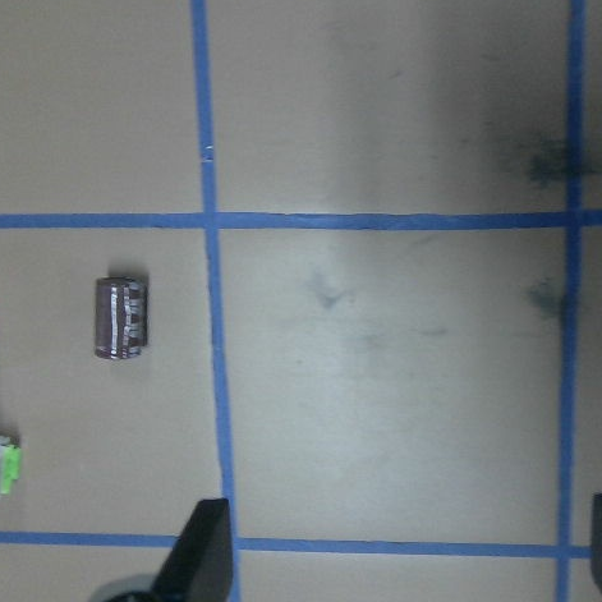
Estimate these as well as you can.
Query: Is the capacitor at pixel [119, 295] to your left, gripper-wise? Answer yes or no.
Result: yes
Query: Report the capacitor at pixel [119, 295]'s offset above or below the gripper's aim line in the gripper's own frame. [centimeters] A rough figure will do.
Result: up 3 cm
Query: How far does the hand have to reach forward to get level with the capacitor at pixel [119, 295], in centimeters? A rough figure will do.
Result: approximately 24 cm
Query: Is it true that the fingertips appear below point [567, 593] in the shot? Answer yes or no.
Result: no
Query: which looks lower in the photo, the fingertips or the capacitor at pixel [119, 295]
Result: the fingertips
